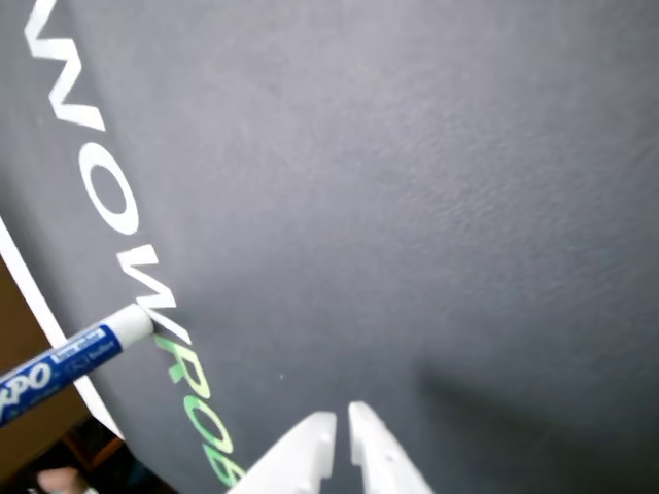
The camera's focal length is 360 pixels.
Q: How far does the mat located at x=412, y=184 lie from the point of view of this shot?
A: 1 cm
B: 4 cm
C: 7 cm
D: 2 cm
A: C
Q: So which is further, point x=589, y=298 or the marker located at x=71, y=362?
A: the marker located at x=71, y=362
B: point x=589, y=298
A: A
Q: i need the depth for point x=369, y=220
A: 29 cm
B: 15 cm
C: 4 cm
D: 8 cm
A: D
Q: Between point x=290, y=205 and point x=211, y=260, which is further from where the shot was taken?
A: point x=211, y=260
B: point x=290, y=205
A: A
